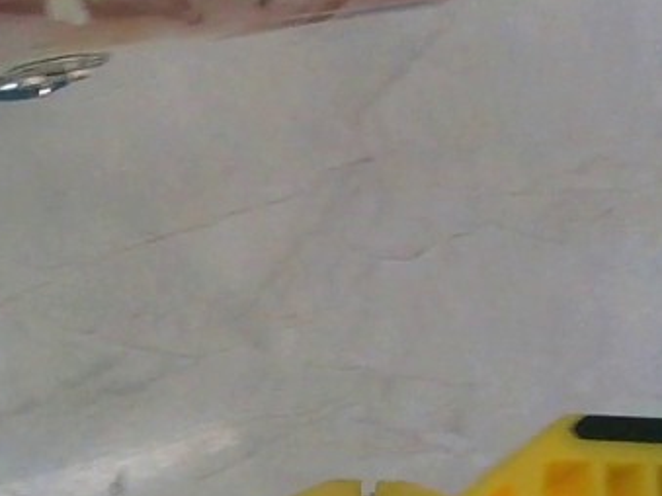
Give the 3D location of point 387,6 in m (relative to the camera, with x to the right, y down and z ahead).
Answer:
(0.016, -0.067, 0.212)

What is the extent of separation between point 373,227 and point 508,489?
0.601ft

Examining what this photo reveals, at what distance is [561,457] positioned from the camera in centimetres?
16.3

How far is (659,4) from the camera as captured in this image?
16.64 inches

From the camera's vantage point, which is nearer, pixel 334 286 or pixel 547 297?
pixel 334 286

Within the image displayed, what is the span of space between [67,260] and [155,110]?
0.059 metres

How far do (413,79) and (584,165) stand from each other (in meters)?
0.132

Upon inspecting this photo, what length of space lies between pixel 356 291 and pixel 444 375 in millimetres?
74

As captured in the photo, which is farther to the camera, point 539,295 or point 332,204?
point 539,295

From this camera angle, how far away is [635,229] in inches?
17.58

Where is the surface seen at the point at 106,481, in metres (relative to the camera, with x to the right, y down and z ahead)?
(-0.081, 0.085, 0.283)

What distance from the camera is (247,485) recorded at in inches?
12.54

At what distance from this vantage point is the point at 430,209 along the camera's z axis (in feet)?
1.146

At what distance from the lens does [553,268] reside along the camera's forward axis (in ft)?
1.340

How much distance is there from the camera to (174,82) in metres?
0.270

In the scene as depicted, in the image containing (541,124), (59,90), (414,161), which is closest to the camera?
(59,90)

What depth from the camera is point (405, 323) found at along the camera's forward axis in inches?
13.90

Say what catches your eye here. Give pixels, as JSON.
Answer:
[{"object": "padlock", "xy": [36, 77]}]
